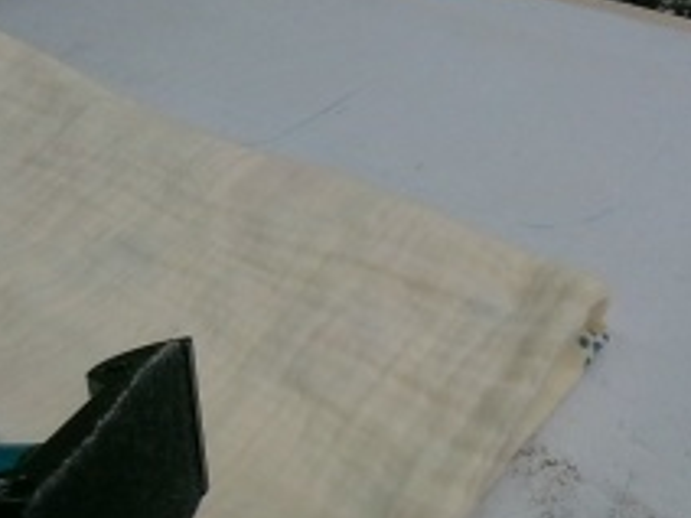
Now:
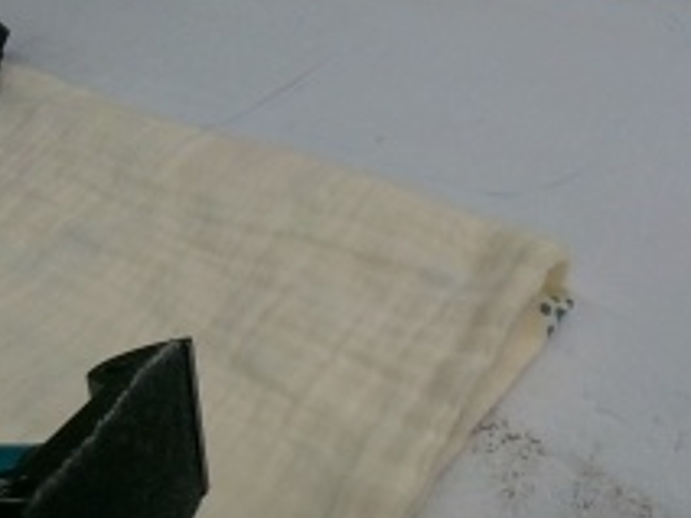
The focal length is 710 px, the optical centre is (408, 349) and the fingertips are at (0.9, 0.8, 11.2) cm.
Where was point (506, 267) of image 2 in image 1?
[550, 301]
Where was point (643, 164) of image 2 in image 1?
[674, 205]
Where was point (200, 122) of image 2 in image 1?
[244, 139]
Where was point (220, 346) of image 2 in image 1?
[271, 362]
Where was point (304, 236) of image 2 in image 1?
[354, 259]
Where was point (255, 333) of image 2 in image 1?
[306, 351]
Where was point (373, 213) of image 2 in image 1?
[421, 240]
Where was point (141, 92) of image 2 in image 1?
[188, 106]
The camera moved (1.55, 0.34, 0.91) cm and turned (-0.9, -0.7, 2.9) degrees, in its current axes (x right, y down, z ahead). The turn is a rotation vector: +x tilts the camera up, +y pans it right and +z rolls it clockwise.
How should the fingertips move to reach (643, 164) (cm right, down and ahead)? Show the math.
In image 1: (674, 205)
Lens distortion: small
Corrected for the turn = (674, 205) rotated by (0.9, 0.7, -2.9) degrees = (677, 179)
Parallax in x = 677 - 643 = 34 px
Pixels from centre = 677 - 408 = 269 px
Depth = (focal length * move right - pixels from centre * move ahead) / parallax = (710 * 1.55 - 269 * 0.91) / 34 = (1100.5 - 244.79) / 34 = 855.71 / 34 = 25.2 cm
Right of the camera = (x - centre x) * depth / focal length = (643 - 408) * 25.2 / 710 = 8.3 cm
Down from the camera = (y - centre y) * depth / focal length = (164 - 349) * 25.2 / 710 = -6.6 cm
From the fingertips = (right, down, depth) - fingertips = (8.3, -6.6, 25.2) - (0.9, 0.8, 11.2) = (7.4, -7.4, 14.0) cm
Between the fingers? no
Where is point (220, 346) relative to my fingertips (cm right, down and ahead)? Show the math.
In image 1: (271, 362)
Lens distortion: small
Corrected for the turn = (271, 362) rotated by (0.9, 0.7, -2.9) degrees = (281, 358)
Parallax in x = 281 - 220 = 61 px
Pixels from centre = 281 - 408 = -127 px
Depth = (focal length * move right - pixels from centre * move ahead) / parallax = (710 * 1.55 - (-127) * 0.91) / 61 = (1100.5 - (-115.57)) / 61 = 1216.07 / 61 = 19.9 cm
Right of the camera = (x - centre x) * depth / focal length = (220 - 408) * 19.9 / 710 = -5.3 cm
Down from the camera = (y - centre y) * depth / focal length = (346 - 349) * 19.9 / 710 = -0.1 cm
From the fingertips = (right, down, depth) - fingertips = (-5.3, -0.1, 19.9) - (0.9, 0.8, 11.2) = (-6.2, -0.9, 8.7) cm
Between the fingers? no
